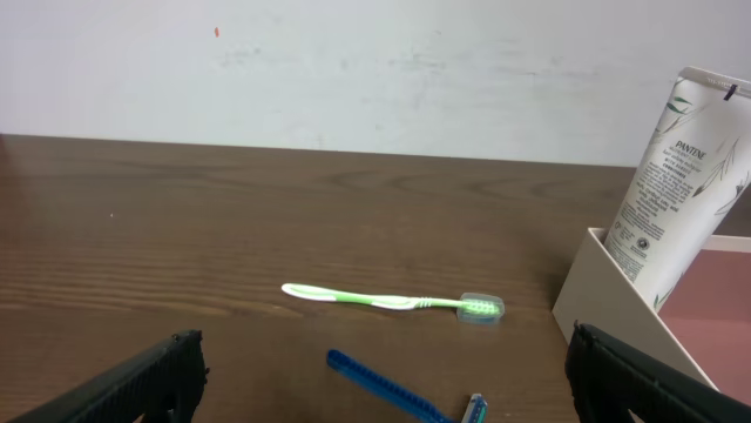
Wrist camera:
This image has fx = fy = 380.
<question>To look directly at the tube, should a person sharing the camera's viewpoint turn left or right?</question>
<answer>Right.</answer>
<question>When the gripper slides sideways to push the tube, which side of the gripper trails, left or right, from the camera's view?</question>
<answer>Left.</answer>
